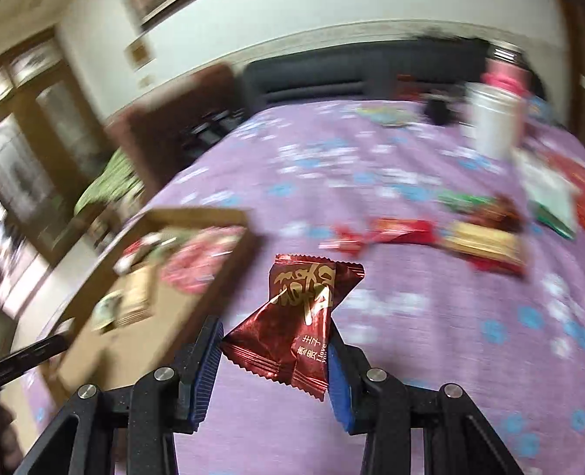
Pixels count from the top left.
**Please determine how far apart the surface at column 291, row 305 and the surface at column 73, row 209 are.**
132.1 in

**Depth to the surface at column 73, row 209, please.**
90.7 in

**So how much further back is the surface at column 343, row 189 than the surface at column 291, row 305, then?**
9.2 in

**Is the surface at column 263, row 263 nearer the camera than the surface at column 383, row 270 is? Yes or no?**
No

